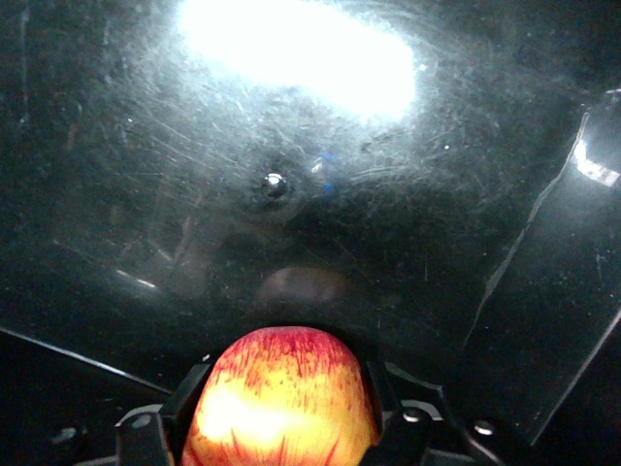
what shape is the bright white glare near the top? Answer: it's roughly a slanted rectangle with soft edges.
Out of the surface at (x=143, y=336) and the surface at (x=212, y=148), which is closer in? Answer: the surface at (x=212, y=148)
Let me know the depth of the surface at (x=320, y=369). Answer: approximately 11.8 cm
Distance of the surface at (x=506, y=438) from the lens? Answer: approximately 9.9 cm
Checking: how far is the apple at (x=281, y=398) from my camera right now? Answer: approximately 10.6 cm
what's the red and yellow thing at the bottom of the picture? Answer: an apple
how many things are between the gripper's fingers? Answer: just one
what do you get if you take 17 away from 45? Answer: 45 minus 17 is 28.
